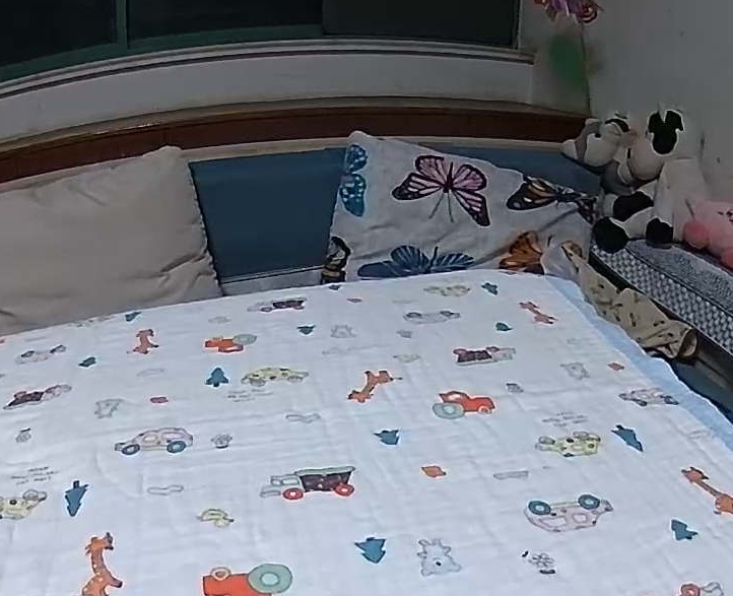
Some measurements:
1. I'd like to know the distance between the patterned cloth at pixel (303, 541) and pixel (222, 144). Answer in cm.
About 139.4 cm.
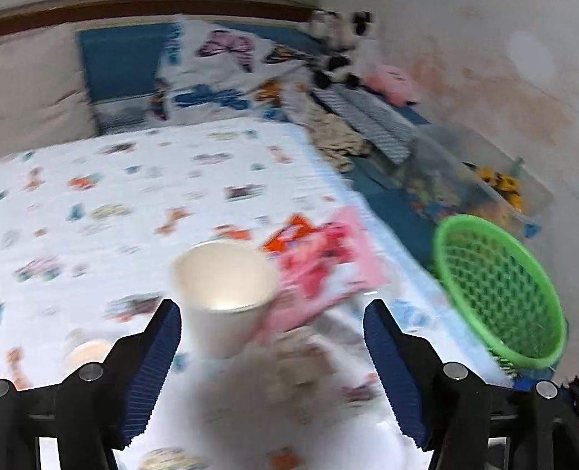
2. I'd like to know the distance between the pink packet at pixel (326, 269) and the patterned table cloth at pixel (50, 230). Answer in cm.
About 30.6 cm.
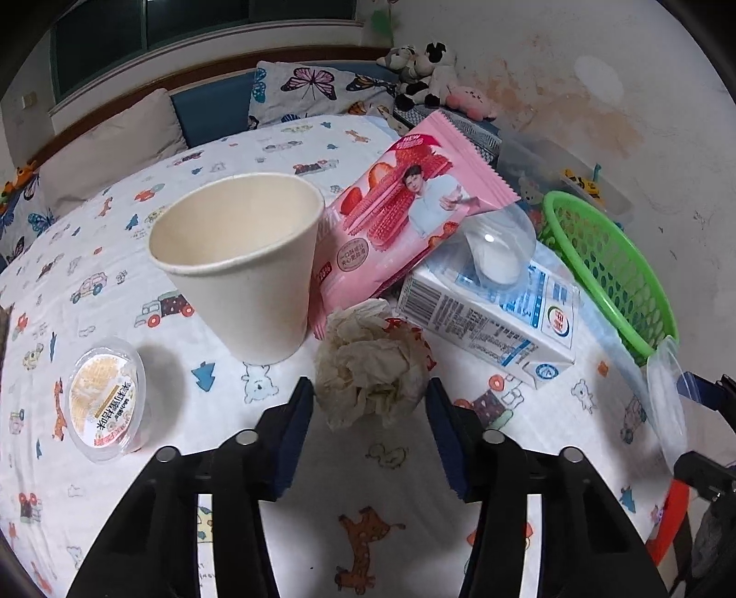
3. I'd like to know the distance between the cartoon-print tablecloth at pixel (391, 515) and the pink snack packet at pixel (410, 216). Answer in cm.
About 13.9 cm.
